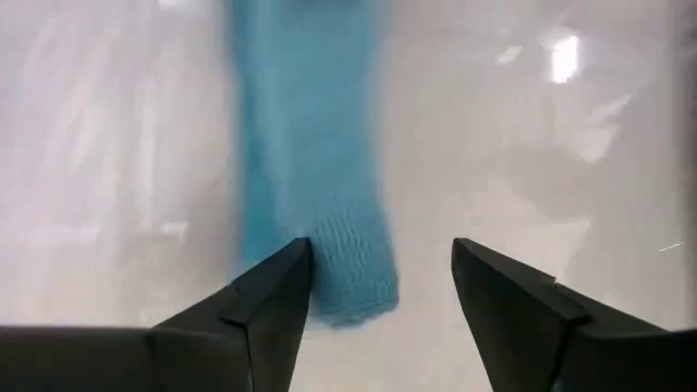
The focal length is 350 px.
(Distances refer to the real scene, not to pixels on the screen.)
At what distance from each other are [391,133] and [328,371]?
0.418 feet

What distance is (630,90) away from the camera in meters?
0.248

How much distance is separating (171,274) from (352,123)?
0.107 m

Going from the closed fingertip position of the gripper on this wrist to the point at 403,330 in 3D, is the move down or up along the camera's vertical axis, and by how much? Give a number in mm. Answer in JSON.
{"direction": "down", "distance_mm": 52}

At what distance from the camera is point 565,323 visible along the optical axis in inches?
2.36

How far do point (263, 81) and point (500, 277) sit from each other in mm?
128

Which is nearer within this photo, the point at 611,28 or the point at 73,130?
the point at 73,130

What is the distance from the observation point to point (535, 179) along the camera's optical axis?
221 mm

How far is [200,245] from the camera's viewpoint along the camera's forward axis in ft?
0.521

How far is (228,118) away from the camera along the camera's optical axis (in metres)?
0.163

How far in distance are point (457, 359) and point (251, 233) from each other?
0.138 m

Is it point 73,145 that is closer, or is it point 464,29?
point 73,145

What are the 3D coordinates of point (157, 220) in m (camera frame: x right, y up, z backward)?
(-0.085, -0.009, -0.153)

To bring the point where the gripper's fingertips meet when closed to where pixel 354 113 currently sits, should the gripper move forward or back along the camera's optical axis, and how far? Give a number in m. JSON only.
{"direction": "forward", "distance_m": 0.058}

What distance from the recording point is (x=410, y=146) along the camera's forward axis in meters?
0.193

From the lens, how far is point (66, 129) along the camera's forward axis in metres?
0.143

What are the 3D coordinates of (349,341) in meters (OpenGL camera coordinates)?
(-0.001, -0.073, -0.182)

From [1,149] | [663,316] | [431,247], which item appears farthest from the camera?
[663,316]

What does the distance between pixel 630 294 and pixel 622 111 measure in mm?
129

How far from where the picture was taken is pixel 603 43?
0.241 metres

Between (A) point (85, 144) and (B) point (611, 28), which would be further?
(B) point (611, 28)

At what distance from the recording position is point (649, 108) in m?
0.254

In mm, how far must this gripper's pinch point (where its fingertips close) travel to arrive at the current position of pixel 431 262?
96

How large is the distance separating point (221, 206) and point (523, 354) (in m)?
0.134

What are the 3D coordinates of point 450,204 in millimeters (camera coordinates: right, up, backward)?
(56, -3, -201)

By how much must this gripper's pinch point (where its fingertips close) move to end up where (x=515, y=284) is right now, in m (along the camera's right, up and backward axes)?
(0.025, 0.001, 0.035)

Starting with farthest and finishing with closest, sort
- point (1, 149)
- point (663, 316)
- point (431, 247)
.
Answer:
point (663, 316) → point (431, 247) → point (1, 149)
